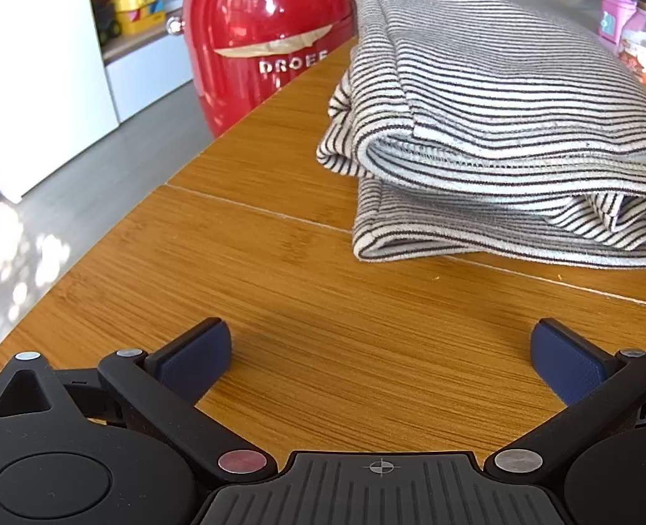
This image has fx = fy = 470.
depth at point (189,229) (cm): 21.6
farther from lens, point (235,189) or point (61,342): point (235,189)
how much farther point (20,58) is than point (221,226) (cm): 83.5
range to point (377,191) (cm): 20.5
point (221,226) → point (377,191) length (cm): 7.4
